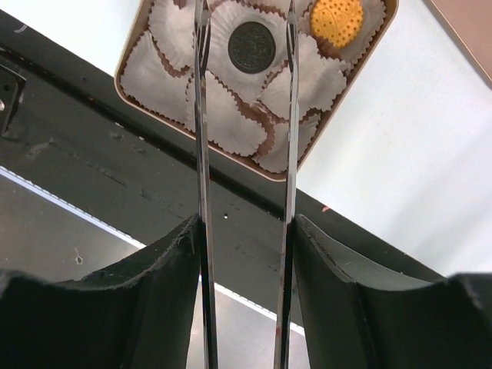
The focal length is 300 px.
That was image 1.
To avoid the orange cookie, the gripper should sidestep left.
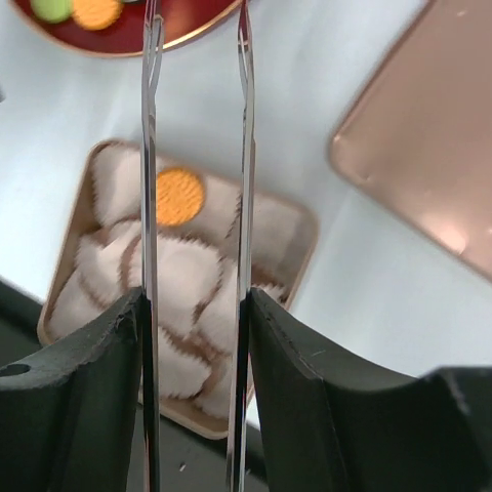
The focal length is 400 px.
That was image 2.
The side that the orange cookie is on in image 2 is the left.
